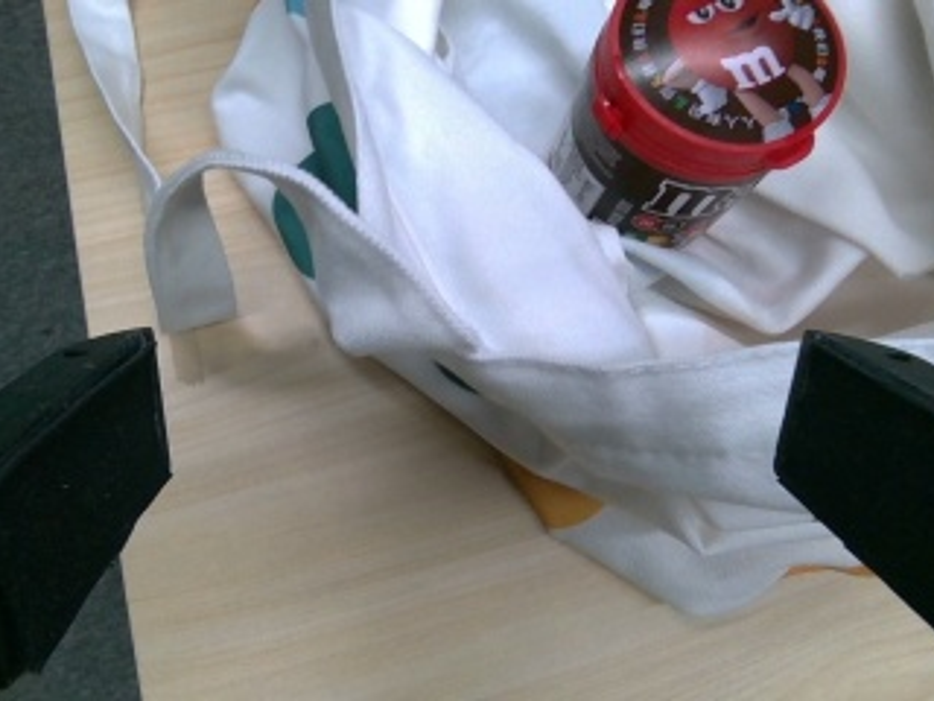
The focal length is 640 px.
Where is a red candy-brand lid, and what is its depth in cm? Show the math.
Pixel: (719, 71)
Endpoints: (596, 90), (842, 90)
Size in the image = 842 - 596 = 246 px
True size ≈ 6.4 cm
Distance from the camera = focal length × true size / size in the image = 640 × 6.4 / 246 = 16.7 cm
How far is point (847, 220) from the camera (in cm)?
20.6
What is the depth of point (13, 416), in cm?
6.7
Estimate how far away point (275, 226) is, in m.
0.228
